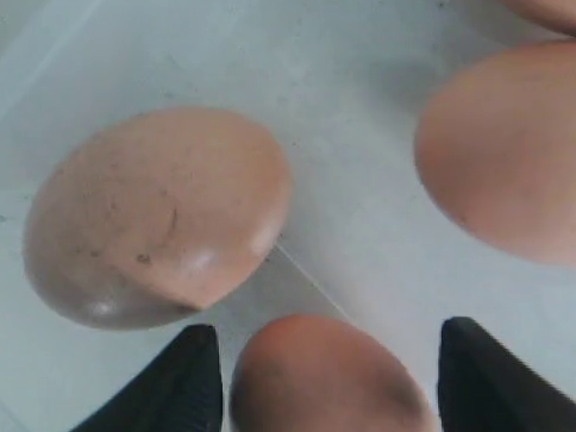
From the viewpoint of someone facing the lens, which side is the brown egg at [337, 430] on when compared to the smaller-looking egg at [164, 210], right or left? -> left
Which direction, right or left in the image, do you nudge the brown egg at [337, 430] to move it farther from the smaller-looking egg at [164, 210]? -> right
